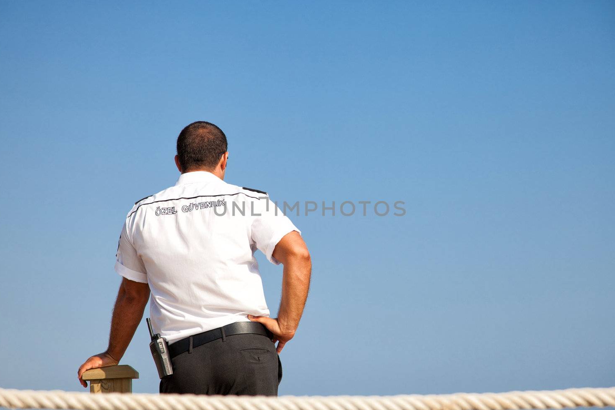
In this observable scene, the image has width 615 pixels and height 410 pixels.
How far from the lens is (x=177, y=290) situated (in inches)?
179

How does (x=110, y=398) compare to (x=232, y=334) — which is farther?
(x=232, y=334)

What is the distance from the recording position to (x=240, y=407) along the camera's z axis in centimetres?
290

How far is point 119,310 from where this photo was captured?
17.2 feet

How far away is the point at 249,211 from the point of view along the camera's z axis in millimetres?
4707

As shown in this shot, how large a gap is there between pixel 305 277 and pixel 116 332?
1.03 m

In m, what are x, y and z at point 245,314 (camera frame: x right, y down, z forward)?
(-0.26, 0.46, 4.57)

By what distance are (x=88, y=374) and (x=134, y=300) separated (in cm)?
80

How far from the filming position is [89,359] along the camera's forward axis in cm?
479

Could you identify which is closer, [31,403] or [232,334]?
[31,403]

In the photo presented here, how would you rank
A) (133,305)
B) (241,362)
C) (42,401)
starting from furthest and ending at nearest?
(133,305) → (241,362) → (42,401)

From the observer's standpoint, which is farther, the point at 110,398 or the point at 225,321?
the point at 225,321

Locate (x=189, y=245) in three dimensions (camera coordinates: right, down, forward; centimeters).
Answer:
(-49, 17, 454)

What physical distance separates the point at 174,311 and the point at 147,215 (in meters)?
0.49

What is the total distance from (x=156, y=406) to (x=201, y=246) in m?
1.71

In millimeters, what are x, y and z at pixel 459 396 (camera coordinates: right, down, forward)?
(400, 505, 2872)

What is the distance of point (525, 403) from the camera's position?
9.25 feet

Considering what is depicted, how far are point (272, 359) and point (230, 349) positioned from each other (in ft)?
0.81

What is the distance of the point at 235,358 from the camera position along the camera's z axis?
4359 mm

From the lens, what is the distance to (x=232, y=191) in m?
4.80

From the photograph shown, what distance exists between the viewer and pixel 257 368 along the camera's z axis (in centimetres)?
439

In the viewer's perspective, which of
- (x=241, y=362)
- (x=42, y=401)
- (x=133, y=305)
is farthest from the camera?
(x=133, y=305)

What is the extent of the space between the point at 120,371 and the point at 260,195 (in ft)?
3.22
